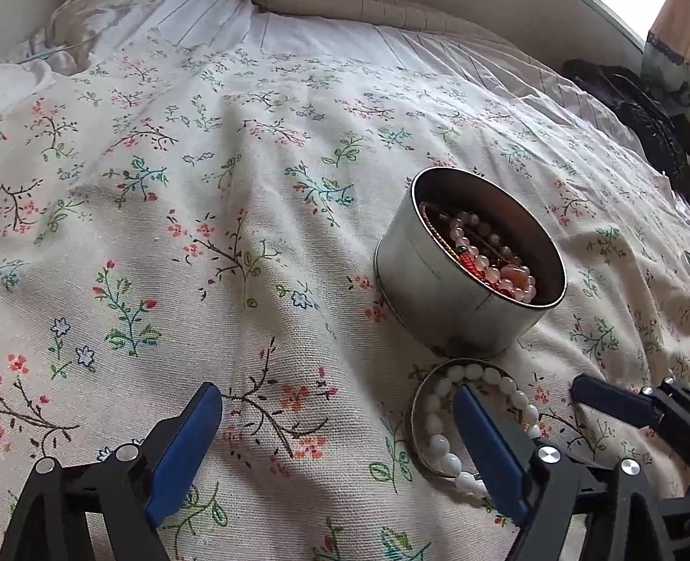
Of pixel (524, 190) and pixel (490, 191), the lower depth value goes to pixel (490, 191).
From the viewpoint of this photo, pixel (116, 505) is 2 in away.
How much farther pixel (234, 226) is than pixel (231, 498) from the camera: 3 in.
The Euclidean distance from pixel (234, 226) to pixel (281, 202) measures 1 in.
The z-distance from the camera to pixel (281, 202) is 7 in.
